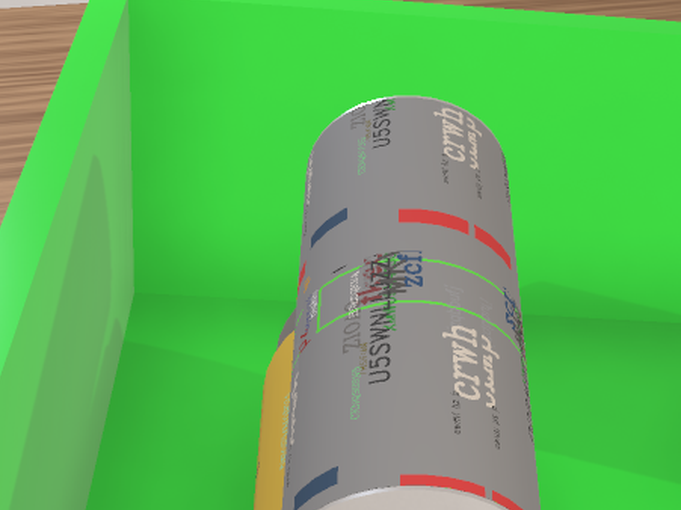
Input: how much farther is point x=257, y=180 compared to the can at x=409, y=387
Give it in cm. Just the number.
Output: 21.8
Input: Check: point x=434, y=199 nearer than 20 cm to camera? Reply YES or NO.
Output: NO
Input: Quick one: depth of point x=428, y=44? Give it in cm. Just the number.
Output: 46.7
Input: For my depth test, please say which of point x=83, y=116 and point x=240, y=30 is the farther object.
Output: point x=240, y=30
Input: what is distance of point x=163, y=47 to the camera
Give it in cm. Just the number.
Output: 46.9
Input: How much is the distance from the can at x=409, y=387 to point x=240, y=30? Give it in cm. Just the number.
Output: 21.7
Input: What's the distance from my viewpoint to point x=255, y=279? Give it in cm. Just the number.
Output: 51.9
